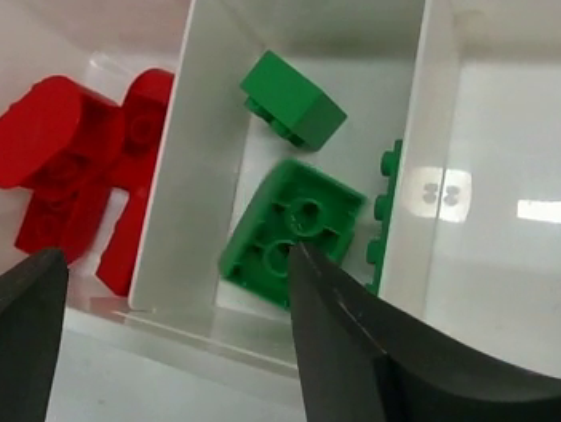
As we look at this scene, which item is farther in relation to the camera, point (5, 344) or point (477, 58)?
point (477, 58)

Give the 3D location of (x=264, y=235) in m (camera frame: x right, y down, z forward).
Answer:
(-0.007, 0.009, 0.242)

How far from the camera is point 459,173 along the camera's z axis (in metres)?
0.247

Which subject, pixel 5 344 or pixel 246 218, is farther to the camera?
pixel 246 218

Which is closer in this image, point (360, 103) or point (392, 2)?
point (392, 2)

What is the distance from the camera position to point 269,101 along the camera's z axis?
24.6 centimetres

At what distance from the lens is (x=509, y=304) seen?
235mm

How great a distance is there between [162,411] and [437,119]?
174 mm

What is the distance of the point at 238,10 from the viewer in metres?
0.254

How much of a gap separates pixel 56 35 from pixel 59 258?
208 millimetres

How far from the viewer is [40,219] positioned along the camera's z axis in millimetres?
301

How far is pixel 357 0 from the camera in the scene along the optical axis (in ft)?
0.750

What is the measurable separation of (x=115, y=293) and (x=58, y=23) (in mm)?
140

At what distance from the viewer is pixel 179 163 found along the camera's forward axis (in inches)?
9.25

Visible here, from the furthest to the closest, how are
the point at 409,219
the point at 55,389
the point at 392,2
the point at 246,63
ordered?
the point at 55,389
the point at 246,63
the point at 392,2
the point at 409,219

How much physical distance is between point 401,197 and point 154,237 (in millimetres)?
90

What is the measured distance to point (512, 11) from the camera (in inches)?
8.58

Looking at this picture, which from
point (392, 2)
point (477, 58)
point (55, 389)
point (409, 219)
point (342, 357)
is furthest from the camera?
point (55, 389)

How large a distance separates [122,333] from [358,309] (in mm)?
106

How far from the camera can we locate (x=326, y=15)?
24.4 cm

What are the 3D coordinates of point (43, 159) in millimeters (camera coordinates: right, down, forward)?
(-102, -22, 261)

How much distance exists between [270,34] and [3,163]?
5.22 inches

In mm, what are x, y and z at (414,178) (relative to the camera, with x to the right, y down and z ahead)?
(41, -10, 201)
